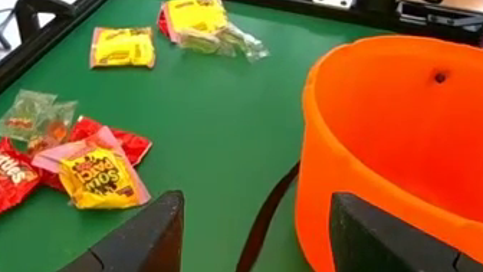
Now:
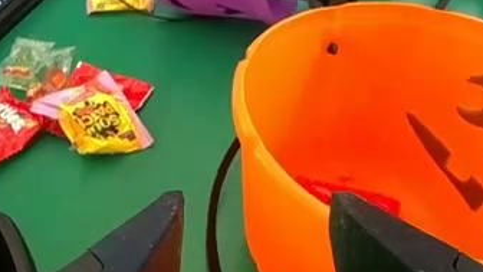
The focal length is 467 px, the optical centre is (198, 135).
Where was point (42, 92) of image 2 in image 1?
[43, 145]
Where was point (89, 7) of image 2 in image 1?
[92, 62]
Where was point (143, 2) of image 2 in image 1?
[144, 58]
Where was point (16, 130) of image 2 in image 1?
[16, 182]
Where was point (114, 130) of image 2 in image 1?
[112, 185]
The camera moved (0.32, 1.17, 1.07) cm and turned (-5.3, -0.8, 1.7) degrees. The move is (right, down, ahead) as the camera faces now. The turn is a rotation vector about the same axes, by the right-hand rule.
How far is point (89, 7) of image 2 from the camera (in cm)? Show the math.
Same point in image 1: (92, 62)
Lens distortion: small
Without the rotation = (92, 62) rotated by (5.3, 0.8, -1.7) degrees = (94, 20)
Parallax in y = 20 - 7 = 13 px
Pixels from centre = 20 - 135 = -115 px
Depth = (focal length · move down - pixels from centre · move ahead) / parallax = (467 · 1.17 - (-115) · 1.07) / 13 = (546.39 - (-123.05)) / 13 = 669.44 / 13 = 51.5 cm
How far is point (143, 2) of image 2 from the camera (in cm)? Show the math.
Same point in image 1: (144, 58)
Lens distortion: small
Without the rotation = (144, 58) rotated by (5.3, 0.8, -1.7) degrees = (147, 15)
Parallax in y = 15 - 2 = 13 px
Pixels from centre = 15 - 135 = -120 px
Depth = (focal length · move down - pixels from centre · move ahead) / parallax = (467 · 1.17 - (-120) · 1.07) / 13 = (546.39 - (-128.4)) / 13 = 674.79 / 13 = 51.9 cm
